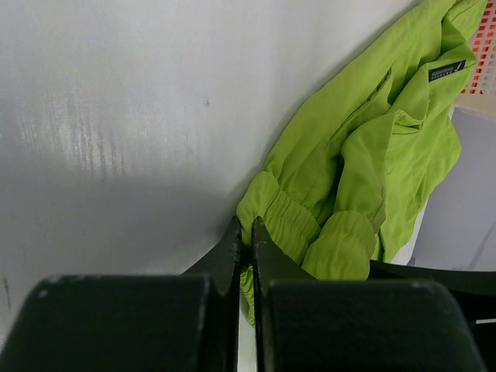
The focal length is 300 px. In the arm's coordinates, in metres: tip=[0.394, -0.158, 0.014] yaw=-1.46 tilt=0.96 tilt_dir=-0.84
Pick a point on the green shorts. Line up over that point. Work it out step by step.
Green shorts: at (365, 148)
Spot straight below the gripper: (237, 219)
Offset right in the image: about 0.089 m
Offset up in the image: about 0.022 m
Image right, in the arm's axes = (cos(yaw), sin(yaw)) = (cos(-1.46), sin(-1.46)) = (0.111, -0.994)
Image up, in the arm's axes = (-sin(yaw), cos(yaw)) = (0.994, 0.111)
Move = offset right * image right + offset up * image up = 0.089 * (0.111, -0.994) + 0.022 * (0.994, 0.111) = (0.032, -0.086) m
Target = tip + move = (0.394, -0.158) + (0.032, -0.086) = (0.426, -0.244) m
Length of the move = sqrt(0.032^2 + (-0.086)^2) = 0.092 m
Lined up to begin with (within 0.02 m)? 0.092 >= 0.02, so no
